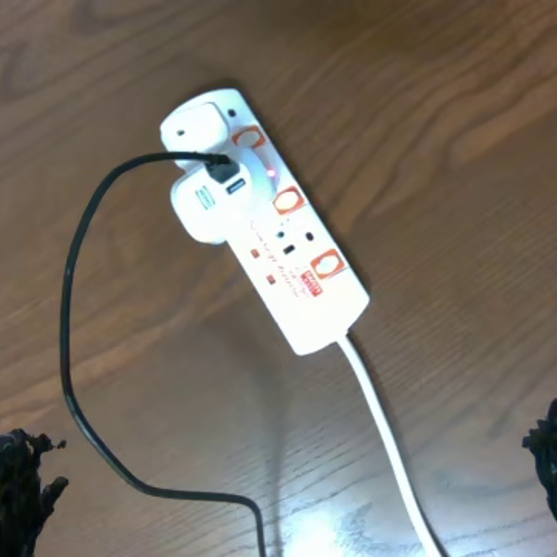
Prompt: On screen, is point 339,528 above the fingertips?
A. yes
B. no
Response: B

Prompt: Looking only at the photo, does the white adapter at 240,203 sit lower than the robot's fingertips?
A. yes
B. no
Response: B

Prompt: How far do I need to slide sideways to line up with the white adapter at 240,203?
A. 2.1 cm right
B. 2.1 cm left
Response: B

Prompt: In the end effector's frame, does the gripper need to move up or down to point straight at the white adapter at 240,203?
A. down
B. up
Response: A

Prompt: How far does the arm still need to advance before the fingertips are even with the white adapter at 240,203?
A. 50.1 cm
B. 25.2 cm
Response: B

